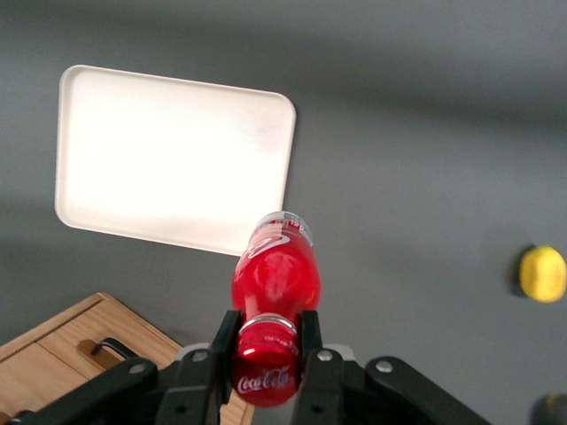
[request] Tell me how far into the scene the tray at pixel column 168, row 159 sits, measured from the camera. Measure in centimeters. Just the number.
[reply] 56.2
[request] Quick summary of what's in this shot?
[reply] A robot gripper holds a red Coca-Cola bottle over a grey surface with a pale rectangular tray, a small yellow object and part of a light wooden piece with a dark handle.
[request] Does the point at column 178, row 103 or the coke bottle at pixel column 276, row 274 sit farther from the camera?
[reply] point at column 178, row 103
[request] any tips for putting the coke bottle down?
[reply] Lower it gently, don't squeeze hard
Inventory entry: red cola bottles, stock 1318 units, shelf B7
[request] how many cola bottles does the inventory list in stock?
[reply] 1318 units
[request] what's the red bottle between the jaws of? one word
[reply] Gripper
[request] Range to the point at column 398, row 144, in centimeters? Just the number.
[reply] 53.7
